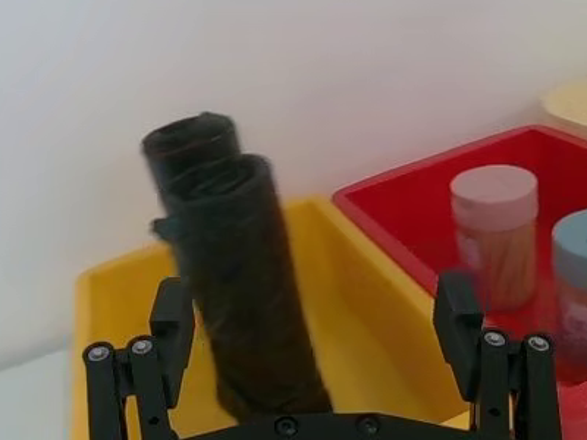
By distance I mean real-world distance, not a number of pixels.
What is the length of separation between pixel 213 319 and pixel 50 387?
217 millimetres

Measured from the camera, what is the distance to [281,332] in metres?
0.239

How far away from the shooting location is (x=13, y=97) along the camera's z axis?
1.137ft

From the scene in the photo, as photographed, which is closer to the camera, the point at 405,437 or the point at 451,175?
the point at 405,437

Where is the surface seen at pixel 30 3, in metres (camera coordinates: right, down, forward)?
(-0.152, -0.125, 0.331)

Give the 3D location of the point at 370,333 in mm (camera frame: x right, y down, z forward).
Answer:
(48, 70, 356)

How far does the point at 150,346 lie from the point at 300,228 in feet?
0.854

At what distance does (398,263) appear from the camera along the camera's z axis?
1.049 ft

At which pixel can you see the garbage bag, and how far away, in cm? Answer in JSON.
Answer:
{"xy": [256, 291], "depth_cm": 22.6}

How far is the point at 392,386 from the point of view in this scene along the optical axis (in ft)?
1.041

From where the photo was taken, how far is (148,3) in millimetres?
356

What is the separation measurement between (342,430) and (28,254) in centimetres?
33.3

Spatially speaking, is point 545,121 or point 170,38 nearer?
point 170,38

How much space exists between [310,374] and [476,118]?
30.3cm

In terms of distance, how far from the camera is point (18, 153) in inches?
14.16

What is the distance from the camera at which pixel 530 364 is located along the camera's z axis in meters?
0.144

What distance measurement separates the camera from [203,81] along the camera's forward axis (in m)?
0.388

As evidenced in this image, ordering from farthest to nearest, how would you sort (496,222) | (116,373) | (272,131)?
1. (272,131)
2. (496,222)
3. (116,373)
